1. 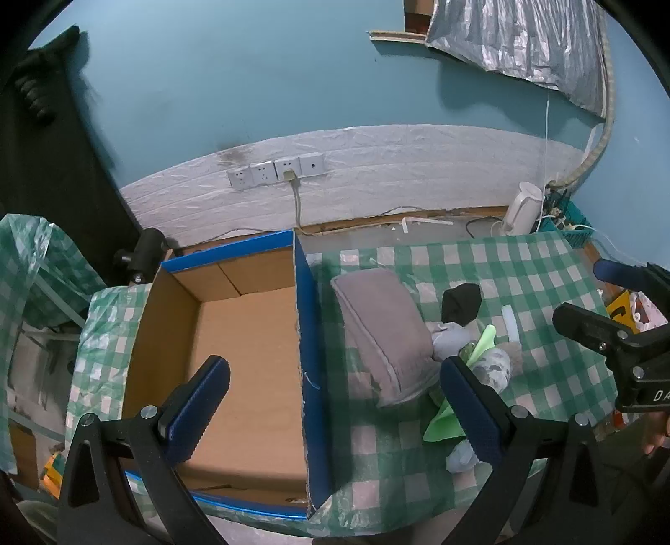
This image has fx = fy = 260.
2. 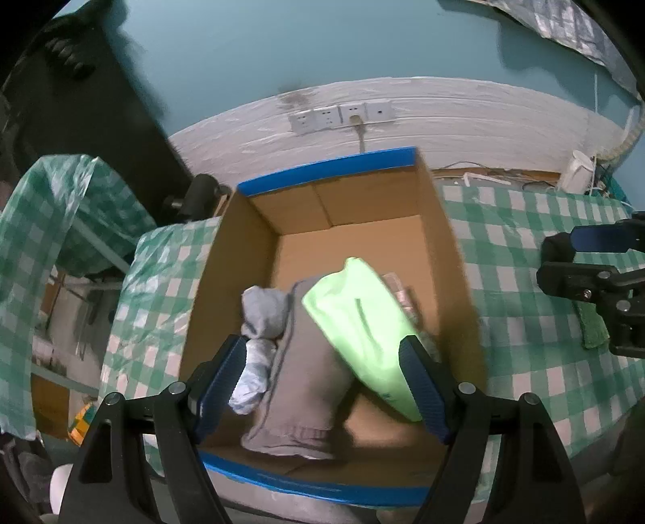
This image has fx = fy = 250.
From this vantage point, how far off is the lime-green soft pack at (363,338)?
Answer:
Looks like 19.4 cm.
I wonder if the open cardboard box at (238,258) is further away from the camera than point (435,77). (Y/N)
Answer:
N
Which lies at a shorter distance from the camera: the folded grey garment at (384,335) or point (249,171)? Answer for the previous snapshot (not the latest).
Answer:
The folded grey garment at (384,335) is in front.
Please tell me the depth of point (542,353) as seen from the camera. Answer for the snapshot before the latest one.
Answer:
Looks like 30.0 cm.
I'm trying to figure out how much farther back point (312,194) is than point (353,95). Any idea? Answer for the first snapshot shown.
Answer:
Around 27.8 cm deeper.
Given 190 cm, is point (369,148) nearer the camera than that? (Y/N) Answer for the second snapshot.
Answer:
Y
